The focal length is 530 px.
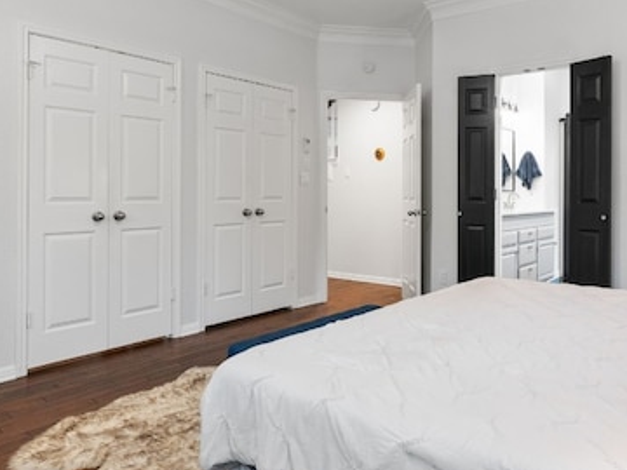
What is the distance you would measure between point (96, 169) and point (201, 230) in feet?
2.90

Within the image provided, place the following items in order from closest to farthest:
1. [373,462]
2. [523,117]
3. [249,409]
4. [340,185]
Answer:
[373,462] < [249,409] < [523,117] < [340,185]

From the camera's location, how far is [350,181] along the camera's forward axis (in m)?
6.72

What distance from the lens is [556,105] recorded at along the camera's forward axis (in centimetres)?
600

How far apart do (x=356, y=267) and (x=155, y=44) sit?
12.1ft

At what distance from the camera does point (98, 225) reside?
3.74m

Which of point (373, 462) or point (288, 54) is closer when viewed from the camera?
point (373, 462)

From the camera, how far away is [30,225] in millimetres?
3484

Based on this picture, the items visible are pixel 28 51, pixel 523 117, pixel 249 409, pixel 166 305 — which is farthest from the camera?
pixel 523 117

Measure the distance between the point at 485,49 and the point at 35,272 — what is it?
3502 millimetres

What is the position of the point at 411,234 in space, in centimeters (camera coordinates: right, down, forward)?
(89, -1, 462)

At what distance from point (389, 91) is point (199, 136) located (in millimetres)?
1955

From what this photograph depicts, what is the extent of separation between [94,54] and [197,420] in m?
2.44

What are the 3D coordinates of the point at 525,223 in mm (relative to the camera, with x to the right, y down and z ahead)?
(2078, -108, 4905)

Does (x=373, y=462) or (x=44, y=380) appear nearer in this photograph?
(x=373, y=462)

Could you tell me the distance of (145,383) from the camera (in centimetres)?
321

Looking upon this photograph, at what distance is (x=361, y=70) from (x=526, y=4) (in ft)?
5.83

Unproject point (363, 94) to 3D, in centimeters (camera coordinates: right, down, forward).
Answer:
(50, -137, 506)

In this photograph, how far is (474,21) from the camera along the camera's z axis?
13.4 ft

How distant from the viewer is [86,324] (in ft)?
12.3

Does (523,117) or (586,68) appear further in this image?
(523,117)

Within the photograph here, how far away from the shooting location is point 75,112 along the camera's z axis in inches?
142

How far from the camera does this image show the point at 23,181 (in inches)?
135
